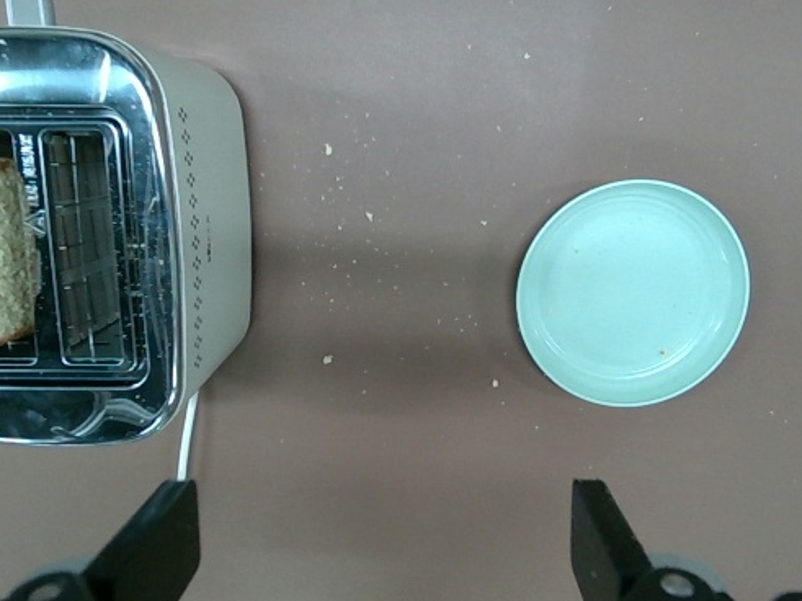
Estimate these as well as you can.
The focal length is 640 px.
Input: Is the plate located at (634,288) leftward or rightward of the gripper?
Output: Right.
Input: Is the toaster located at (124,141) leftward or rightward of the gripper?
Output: Left.
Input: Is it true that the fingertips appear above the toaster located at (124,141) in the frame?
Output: No.
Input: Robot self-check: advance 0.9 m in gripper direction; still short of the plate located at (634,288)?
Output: No.
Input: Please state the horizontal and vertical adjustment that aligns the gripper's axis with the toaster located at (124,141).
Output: Left 15.8 cm and up 10.8 cm.
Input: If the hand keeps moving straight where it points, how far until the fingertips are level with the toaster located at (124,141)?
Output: Roughly 19.7 cm.
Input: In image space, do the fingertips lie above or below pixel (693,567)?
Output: Above.
